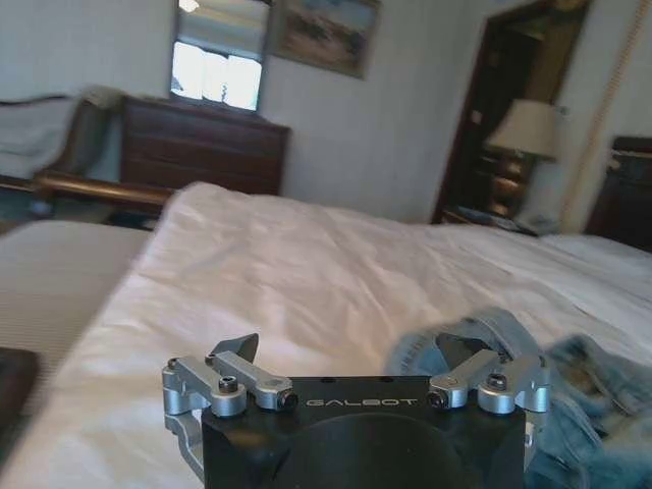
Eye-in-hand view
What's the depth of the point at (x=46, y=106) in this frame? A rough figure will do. Its depth is about 2.9 m.
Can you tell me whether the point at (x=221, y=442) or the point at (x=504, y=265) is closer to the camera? The point at (x=221, y=442) is the nearer one.
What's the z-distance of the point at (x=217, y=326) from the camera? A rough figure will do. Approximately 0.6 m.
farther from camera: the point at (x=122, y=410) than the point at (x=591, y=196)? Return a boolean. False
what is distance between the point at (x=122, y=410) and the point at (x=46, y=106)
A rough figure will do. It comes to 3.3 m.
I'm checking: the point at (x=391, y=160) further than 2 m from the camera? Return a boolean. True
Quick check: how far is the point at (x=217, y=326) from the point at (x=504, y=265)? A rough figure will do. 1.0 m or so.
